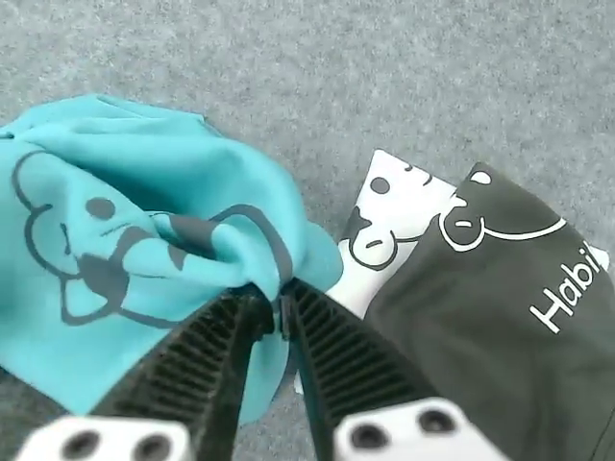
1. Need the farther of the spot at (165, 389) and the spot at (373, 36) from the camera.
The spot at (373, 36).
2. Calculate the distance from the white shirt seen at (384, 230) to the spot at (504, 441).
Roughly 12.4 centimetres.
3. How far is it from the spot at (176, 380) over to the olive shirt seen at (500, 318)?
Roughly 19.7 centimetres.
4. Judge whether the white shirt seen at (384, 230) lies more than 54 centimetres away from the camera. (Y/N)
N.
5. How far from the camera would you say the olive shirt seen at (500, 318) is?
Roughly 23.6 centimetres.
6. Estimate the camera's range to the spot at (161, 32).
Roughly 24.2 centimetres.
